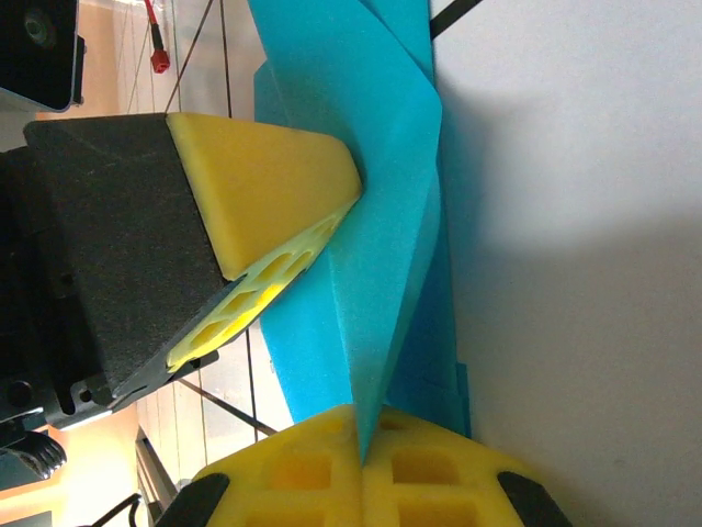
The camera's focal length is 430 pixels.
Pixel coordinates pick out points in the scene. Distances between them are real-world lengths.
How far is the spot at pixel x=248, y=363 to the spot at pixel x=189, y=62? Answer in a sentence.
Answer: The distance from the spot at pixel x=248, y=363 to the spot at pixel x=189, y=62 is 183 mm.
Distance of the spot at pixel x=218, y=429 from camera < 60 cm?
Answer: yes
